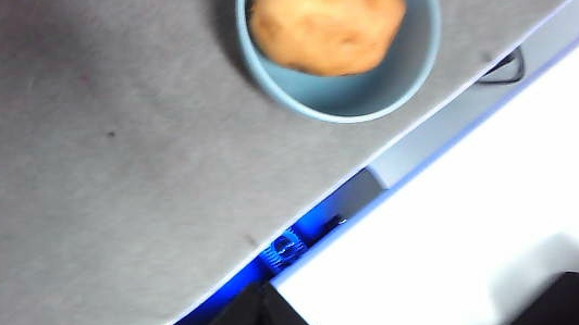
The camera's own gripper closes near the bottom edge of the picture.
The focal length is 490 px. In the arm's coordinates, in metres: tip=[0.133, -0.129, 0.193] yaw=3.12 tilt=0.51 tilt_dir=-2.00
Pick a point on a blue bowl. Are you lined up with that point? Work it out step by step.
Blue bowl: pixel (366, 96)
Going straight down, the gripper lands at: (197, 279)
Error right in the image: about 0.102 m
Error up in the image: about 0.114 m
Image right, in the arm's axes = (cos(yaw), sin(yaw)) = (cos(3.12), sin(3.12)) = (-1.000, 0.022)
Image up, in the arm's axes = (-sin(yaw), cos(yaw)) = (-0.022, -1.000)
Move = error right * image right + error up * image up = 0.102 * (-1.000, 0.022) + 0.114 * (-0.022, -1.000) = (-0.105, -0.112) m
Target = tip + move = (0.133, -0.129) + (-0.105, -0.112) = (0.028, -0.241) m
Length of the move = sqrt((-0.105)^2 + (-0.112)^2) = 0.154 m
Lined up (within 0.02 m)? 0.154 >= 0.02, so no
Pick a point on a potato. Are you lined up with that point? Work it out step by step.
Potato: pixel (322, 20)
Going straight down, the gripper lands at: (197, 279)
Error right in the image: about 0.064 m
Error up in the image: about 0.146 m
Image right, in the arm's axes = (cos(yaw), sin(yaw)) = (cos(3.12), sin(3.12)) = (-1.000, 0.022)
Image up, in the arm's axes = (-sin(yaw), cos(yaw)) = (-0.022, -1.000)
Move = error right * image right + error up * image up = 0.064 * (-1.000, 0.022) + 0.146 * (-0.022, -1.000) = (-0.067, -0.145) m
Target = tip + move = (0.133, -0.129) + (-0.067, -0.145) = (0.066, -0.274) m
Length of the move = sqrt((-0.067)^2 + (-0.145)^2) = 0.160 m
Lined up (within 0.02 m)? 0.160 >= 0.02, so no
